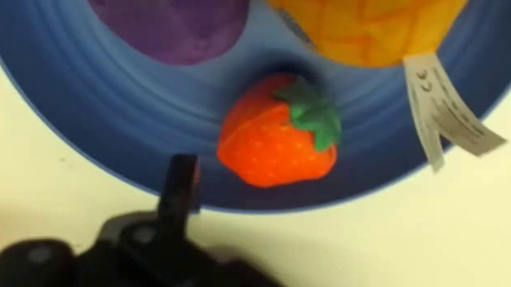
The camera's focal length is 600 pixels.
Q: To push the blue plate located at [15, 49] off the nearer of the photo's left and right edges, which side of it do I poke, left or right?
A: right
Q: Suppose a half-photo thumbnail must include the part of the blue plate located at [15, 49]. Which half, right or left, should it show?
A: left
